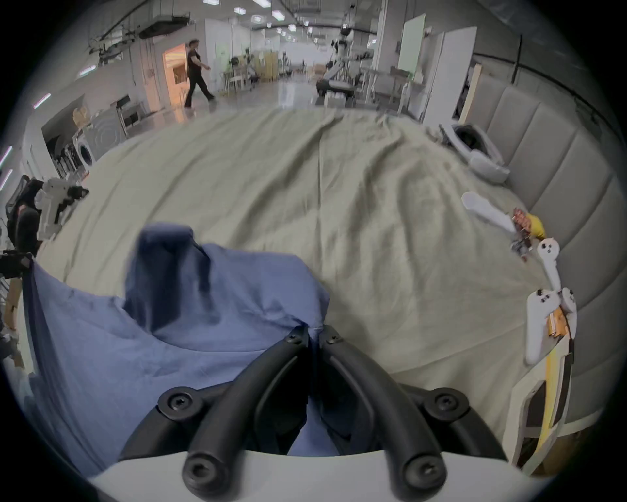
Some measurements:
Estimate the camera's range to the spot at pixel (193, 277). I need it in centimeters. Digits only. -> 14.9
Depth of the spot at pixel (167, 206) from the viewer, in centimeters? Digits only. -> 21.2
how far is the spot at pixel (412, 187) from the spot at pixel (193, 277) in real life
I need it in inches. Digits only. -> 12.6
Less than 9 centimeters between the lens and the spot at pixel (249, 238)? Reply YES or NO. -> NO.
